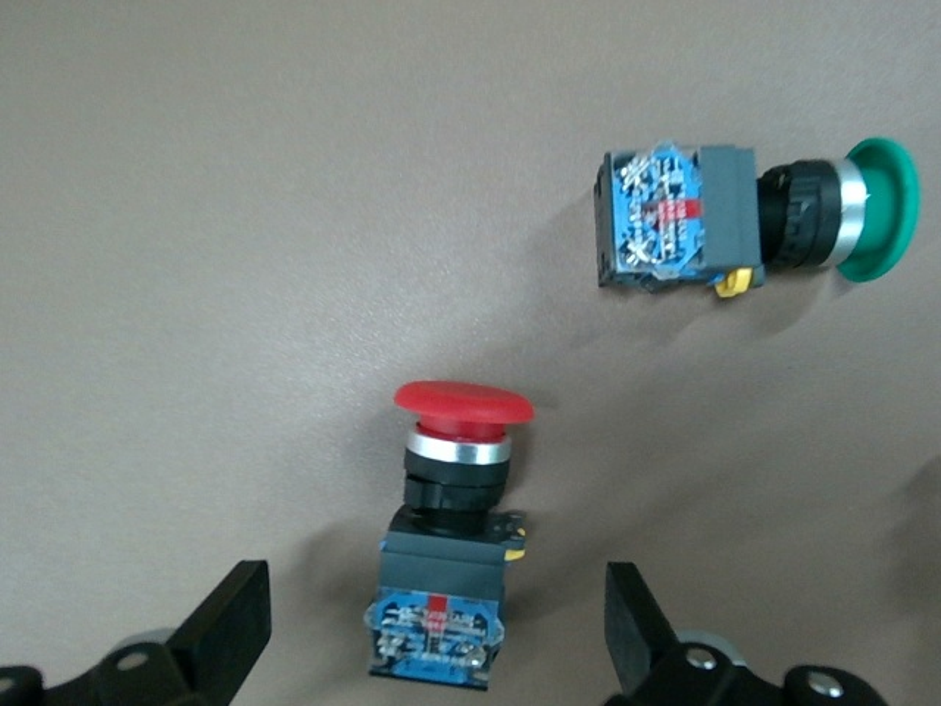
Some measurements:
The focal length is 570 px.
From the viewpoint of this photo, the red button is 5.7 inches away.
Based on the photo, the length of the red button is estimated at 1.4 inches.
